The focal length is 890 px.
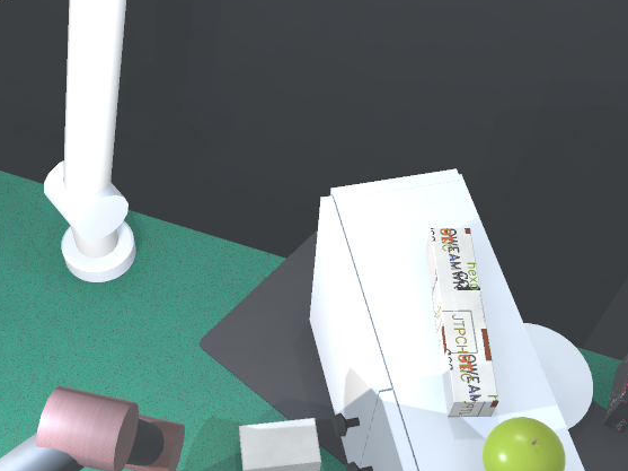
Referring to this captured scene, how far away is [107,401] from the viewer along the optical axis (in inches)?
27.37

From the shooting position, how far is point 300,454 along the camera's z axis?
1.096 metres

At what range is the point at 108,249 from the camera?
1.255 m

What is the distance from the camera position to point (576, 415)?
1.167 metres

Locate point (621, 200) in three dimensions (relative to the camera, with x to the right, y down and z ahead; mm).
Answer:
(510, -58, 1472)

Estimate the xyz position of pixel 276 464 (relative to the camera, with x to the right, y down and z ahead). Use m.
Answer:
(-0.046, 0.283, 1.087)

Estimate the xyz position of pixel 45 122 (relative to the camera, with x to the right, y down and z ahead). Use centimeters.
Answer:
(-55.2, -23.1, 183.0)

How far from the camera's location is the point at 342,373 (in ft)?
3.506

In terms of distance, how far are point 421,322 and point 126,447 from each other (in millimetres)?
355

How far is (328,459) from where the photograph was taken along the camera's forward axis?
1.137 meters

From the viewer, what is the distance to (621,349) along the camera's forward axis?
2149 mm

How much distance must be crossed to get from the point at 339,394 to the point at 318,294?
132 millimetres

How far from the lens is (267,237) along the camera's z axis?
189.6cm

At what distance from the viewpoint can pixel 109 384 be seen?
3.879 ft

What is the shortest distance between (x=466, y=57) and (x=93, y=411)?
0.873m

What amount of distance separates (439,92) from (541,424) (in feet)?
2.396
